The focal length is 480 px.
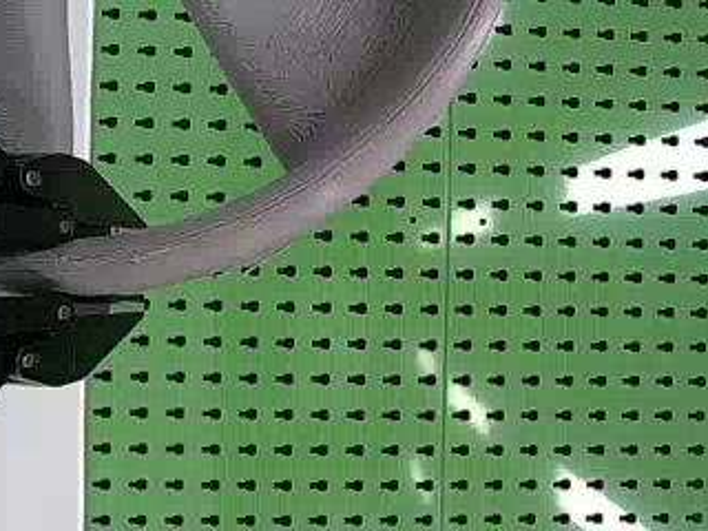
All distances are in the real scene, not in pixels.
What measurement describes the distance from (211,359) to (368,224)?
0.935 feet

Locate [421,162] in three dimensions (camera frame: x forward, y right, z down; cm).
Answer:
(67.2, 9.3, -14.3)

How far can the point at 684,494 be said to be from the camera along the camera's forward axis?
0.699 m

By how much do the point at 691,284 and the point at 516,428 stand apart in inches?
12.99

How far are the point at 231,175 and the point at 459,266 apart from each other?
340 mm

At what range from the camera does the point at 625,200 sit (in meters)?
0.695

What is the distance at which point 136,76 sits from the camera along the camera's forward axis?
2.103ft

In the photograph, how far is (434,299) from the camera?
67.3cm

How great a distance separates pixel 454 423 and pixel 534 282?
0.229 m

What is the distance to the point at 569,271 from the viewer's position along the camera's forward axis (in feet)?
2.258

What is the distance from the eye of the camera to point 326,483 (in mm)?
660

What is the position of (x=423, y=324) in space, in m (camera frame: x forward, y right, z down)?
(0.672, 0.096, 0.082)

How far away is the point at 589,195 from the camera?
0.691 metres

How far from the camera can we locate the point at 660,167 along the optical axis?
0.699m

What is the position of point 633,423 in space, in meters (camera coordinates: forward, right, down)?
(0.693, 0.401, 0.228)

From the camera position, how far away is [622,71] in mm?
694

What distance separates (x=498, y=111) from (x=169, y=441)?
64.7 cm

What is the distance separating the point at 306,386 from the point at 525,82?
20.65 inches
